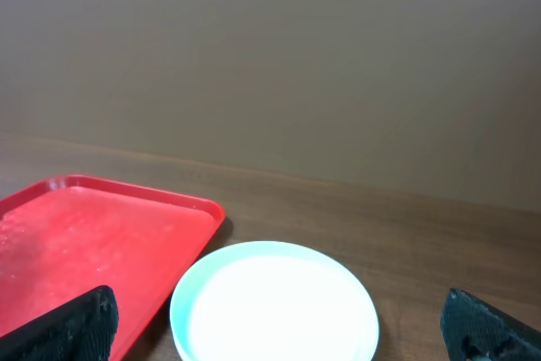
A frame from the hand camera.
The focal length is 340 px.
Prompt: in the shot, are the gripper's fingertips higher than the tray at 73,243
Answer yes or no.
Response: no

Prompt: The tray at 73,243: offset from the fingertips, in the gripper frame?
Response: 24.7cm left, 16.5cm down and 25.9cm forward

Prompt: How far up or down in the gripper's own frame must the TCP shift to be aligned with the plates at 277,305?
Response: 17.9cm down

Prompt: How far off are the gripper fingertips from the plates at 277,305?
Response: 25.3cm

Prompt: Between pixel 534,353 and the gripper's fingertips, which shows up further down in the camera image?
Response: pixel 534,353

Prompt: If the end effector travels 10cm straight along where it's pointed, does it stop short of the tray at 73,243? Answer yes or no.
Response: yes

